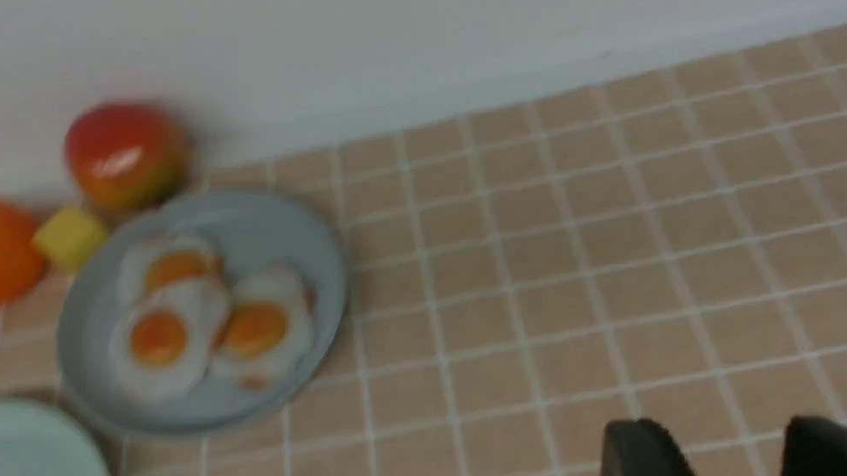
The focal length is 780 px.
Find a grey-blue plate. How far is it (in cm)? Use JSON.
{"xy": [262, 230], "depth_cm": 53.1}
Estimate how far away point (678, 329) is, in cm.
43.5
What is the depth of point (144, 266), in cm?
52.5
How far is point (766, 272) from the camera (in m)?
0.443
